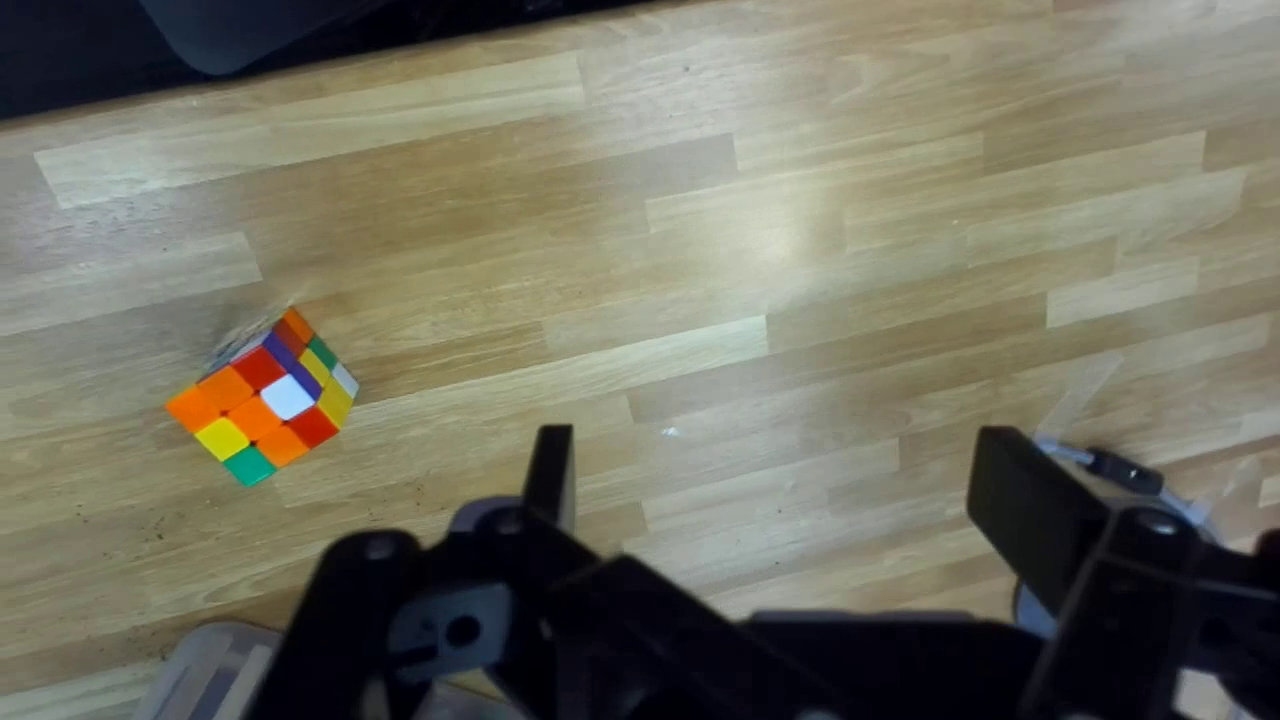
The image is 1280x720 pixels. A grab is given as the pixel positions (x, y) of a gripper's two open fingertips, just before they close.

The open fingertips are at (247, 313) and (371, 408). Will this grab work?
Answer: Yes

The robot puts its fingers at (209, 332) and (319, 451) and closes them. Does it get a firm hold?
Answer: Yes

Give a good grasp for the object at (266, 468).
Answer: [[211, 322], [330, 451]]

